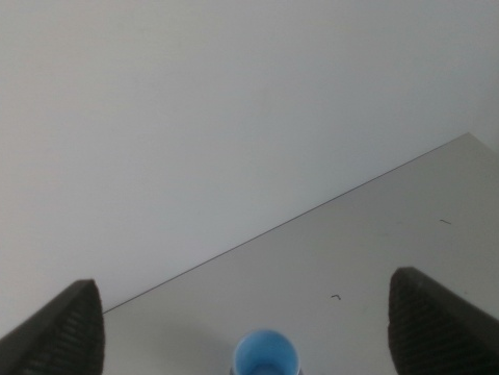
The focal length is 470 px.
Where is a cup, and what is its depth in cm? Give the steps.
Position in the image: (266, 354)
Edge pixels: (234, 352), (295, 352)
Apparent span = 295 - 234 = 61 px
Real span: about 6.6 cm
Distance = focal length * real span / apparent span = 470 * 6.6 / 61 = 50.9 cm
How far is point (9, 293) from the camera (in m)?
0.507
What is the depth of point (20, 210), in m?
0.436
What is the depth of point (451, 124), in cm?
76.7
